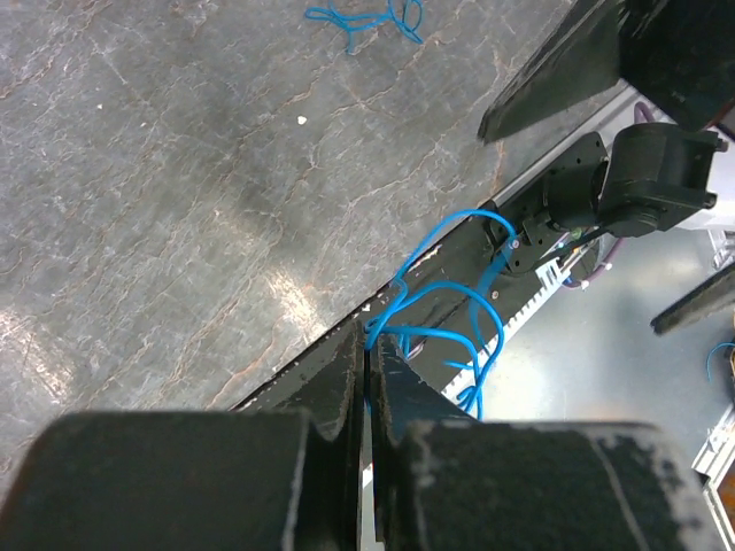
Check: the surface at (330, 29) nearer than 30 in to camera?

Yes

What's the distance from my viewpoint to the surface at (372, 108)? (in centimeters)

38.0 cm

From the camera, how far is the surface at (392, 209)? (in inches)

15.4 in

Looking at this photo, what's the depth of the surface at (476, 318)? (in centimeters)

43.4 cm

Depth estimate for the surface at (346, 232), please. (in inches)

14.6 in

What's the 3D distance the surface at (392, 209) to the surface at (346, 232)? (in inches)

1.9 in

